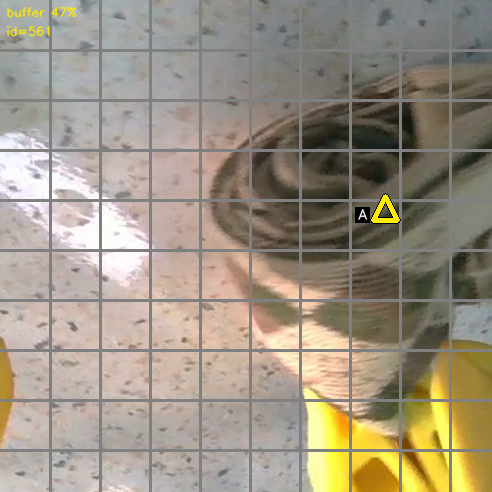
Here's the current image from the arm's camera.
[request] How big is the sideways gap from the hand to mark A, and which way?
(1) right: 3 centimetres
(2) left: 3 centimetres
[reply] 1
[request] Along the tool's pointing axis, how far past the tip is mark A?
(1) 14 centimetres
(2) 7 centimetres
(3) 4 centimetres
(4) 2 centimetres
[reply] 4
